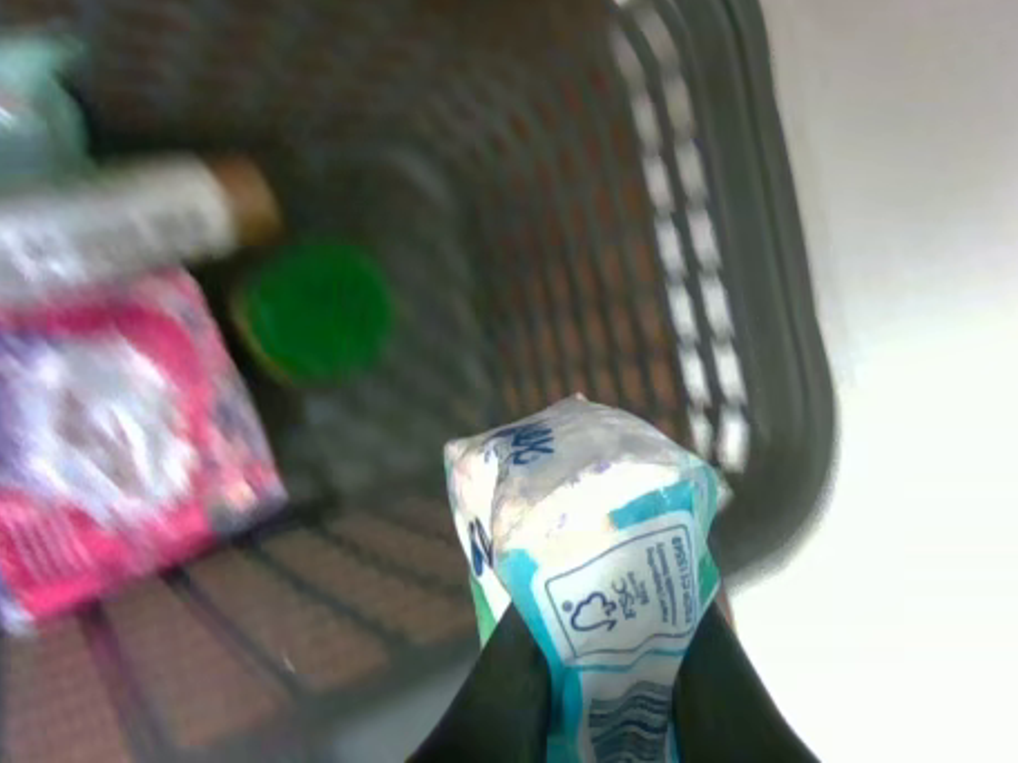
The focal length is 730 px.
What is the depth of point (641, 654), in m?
0.07
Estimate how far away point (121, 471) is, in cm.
31.8
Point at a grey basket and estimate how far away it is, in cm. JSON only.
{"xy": [764, 295], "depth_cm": 35.4}
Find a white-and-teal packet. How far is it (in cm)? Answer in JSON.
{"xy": [586, 520], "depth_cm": 7.4}
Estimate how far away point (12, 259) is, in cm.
30.9
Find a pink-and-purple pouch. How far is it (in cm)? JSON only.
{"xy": [94, 438], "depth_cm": 31.2}
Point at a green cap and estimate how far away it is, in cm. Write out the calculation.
Location: (311, 311)
Edges: (241, 340), (384, 283)
Span in the image = √((384 - 241)² + (340 - 283)²) = 154 px
True span ≈ 7.5 cm
Distance from the camera = focal length × true span / span in the image = 730 × 7.5 / 154 = 35.6 cm
